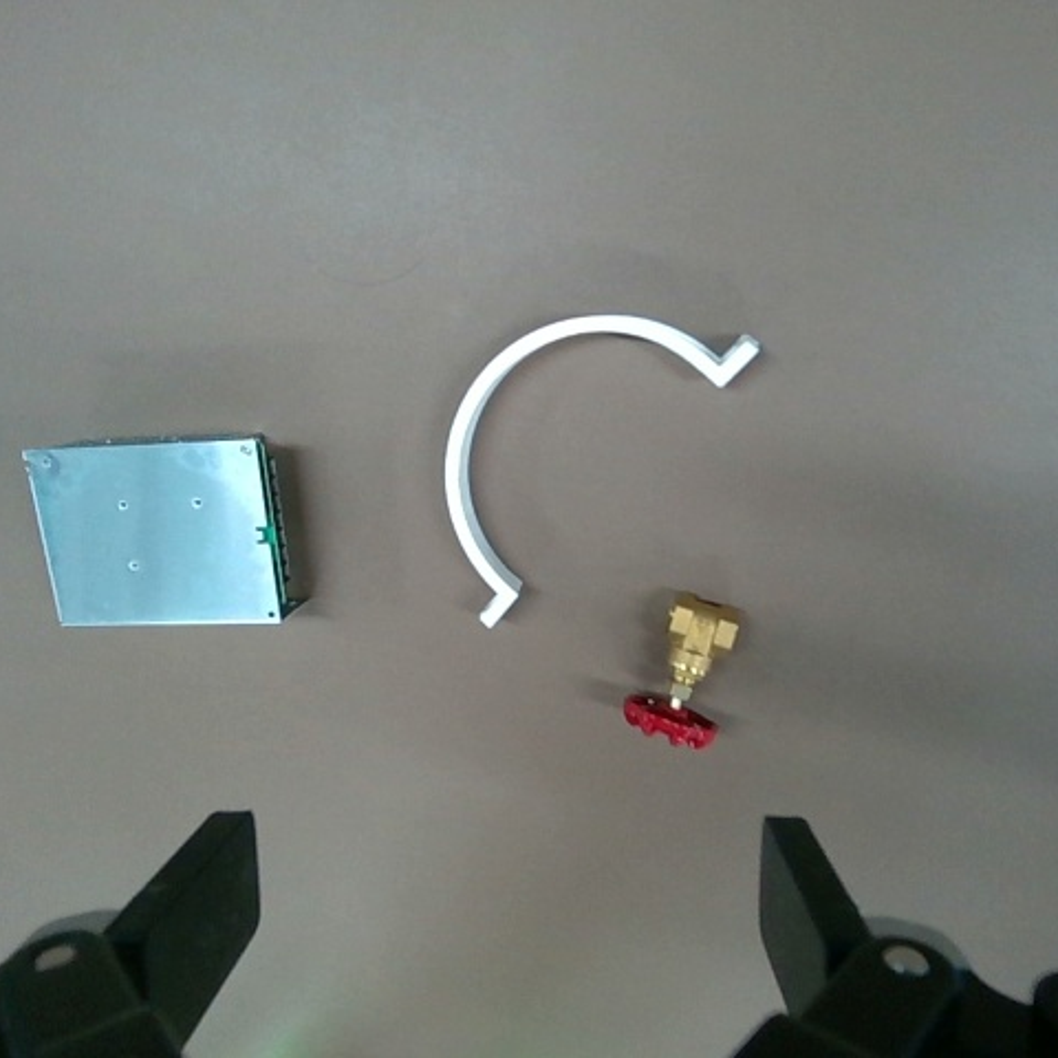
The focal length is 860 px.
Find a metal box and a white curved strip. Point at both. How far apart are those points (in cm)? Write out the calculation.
Metal box: pixel (166, 530), depth ≈ 44.5 cm
White curved strip: pixel (472, 411), depth ≈ 42.9 cm
Gap in the image plane ≈ 17.3 cm
Depth gap = 44.5 − 42.9 = 1.6 cm
Total distance = √(gap in the image plane² + depth gap²) = √(17.3² + 1.6²) = 17.4 cm
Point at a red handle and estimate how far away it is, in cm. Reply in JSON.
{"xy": [671, 721], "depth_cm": 43.4}
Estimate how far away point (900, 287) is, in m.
0.413
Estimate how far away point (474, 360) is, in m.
0.444
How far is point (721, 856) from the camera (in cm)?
50.2
